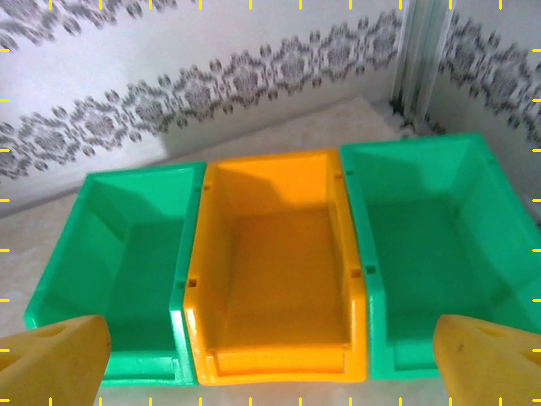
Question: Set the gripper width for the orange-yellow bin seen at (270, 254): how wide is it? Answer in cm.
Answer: 11.9

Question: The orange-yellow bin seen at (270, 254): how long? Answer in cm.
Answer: 18.0

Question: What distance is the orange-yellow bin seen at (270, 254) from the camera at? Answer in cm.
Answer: 32.7

